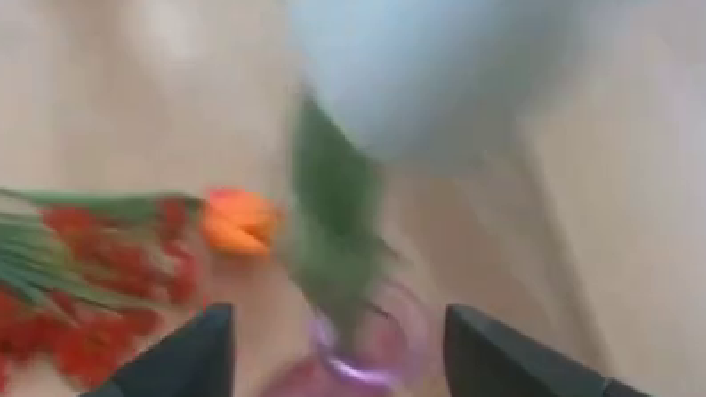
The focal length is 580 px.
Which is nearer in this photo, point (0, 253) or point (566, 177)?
point (0, 253)

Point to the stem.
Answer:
(333, 225)

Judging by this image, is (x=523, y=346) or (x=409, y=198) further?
(x=409, y=198)

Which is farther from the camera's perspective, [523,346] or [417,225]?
[417,225]

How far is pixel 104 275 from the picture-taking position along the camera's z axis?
0.282 m

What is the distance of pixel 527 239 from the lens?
373 mm

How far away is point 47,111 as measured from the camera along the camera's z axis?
0.366 m

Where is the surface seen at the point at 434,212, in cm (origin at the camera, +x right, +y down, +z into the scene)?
(5.0, 1.0, 37.2)

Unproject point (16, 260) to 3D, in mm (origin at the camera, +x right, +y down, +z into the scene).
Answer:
(-175, 32, 278)

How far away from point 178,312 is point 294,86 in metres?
0.195

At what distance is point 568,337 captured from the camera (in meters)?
0.335

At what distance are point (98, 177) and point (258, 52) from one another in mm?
158

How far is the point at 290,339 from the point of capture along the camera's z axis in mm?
303

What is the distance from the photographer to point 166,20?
1.437ft

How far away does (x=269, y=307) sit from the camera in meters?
0.312

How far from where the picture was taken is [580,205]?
398mm

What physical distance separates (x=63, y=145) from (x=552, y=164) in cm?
32.8

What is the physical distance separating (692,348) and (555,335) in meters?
0.081
